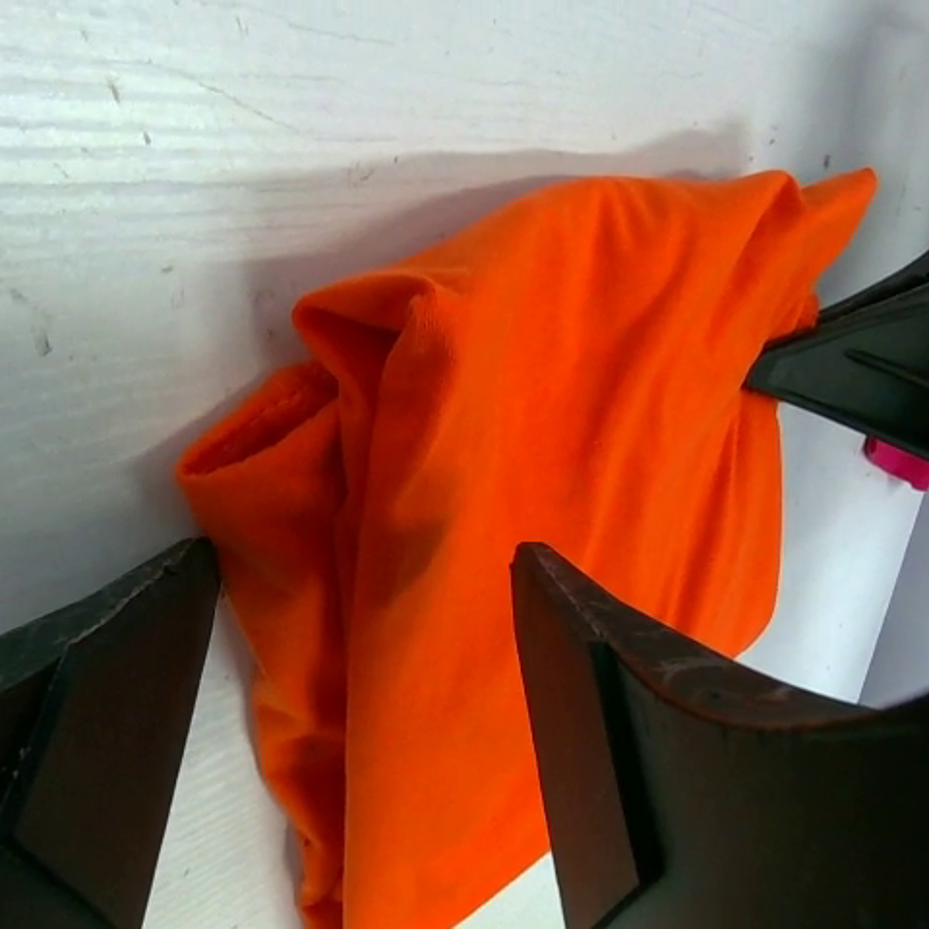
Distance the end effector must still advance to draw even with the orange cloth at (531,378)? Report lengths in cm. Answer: ~4.8cm
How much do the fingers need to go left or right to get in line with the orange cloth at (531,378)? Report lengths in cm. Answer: right: 3.9cm
